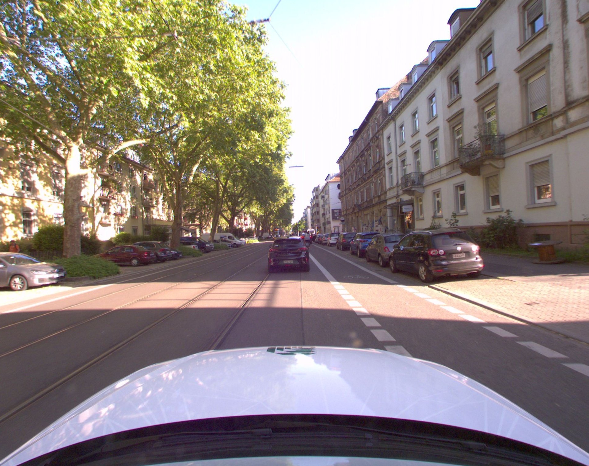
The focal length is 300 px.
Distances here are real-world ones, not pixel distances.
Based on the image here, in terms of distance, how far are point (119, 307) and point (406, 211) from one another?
23.3 m

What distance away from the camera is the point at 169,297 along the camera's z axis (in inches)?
310

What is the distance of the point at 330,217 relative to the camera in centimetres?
7750

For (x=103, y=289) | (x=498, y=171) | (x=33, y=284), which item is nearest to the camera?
(x=103, y=289)

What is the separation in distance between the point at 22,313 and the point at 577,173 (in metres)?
17.6

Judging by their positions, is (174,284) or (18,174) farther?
(18,174)

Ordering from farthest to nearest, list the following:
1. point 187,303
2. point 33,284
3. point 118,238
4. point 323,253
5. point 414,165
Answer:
point 118,238 → point 414,165 → point 323,253 → point 33,284 → point 187,303

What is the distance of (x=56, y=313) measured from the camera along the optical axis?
664 centimetres

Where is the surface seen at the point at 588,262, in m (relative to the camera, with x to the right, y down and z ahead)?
(9.23, 0.90, 9.59)

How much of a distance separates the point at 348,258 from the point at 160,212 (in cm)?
4026

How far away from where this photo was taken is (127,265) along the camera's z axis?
2123cm

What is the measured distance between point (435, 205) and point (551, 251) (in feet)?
33.0

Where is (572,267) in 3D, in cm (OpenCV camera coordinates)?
(840, 104, 919)

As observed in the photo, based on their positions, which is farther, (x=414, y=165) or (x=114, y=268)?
(x=414, y=165)

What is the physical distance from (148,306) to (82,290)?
5.28m

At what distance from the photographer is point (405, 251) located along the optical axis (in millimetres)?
10601

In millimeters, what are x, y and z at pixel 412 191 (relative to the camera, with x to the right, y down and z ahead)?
(9874, -3404, 25114)

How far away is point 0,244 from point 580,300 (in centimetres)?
2871

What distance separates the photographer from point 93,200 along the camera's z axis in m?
32.2

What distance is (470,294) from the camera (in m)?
7.31

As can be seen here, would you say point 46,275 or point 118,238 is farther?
point 118,238

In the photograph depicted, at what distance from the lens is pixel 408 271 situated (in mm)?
10606

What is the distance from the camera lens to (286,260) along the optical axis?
11363 mm
